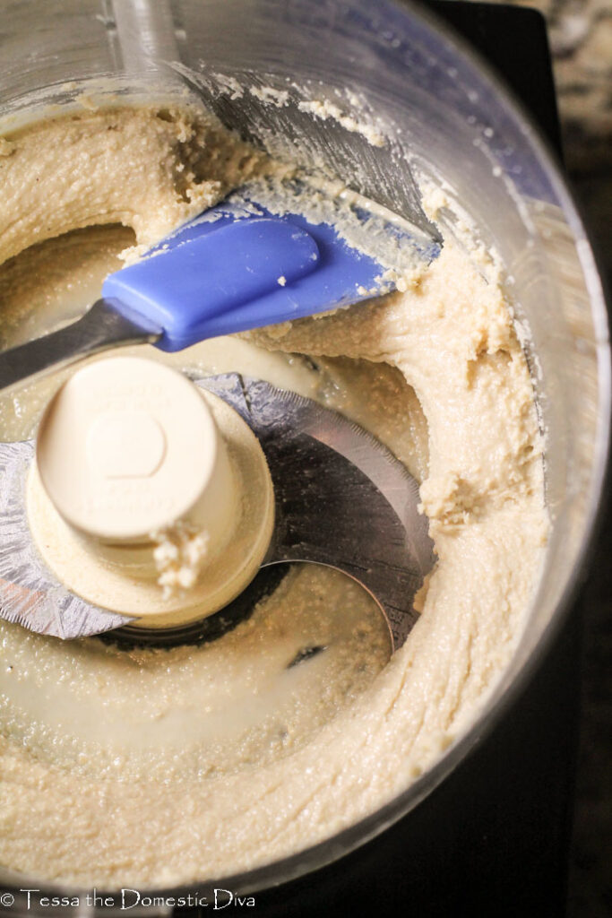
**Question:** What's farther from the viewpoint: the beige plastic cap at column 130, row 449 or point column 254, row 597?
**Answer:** Point column 254, row 597.

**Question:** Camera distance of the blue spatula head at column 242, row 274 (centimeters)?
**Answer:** 36.6 centimetres.

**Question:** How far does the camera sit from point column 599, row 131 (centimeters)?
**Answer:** 47.3 centimetres.

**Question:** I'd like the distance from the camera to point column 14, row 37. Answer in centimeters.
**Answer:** 37.5 centimetres.

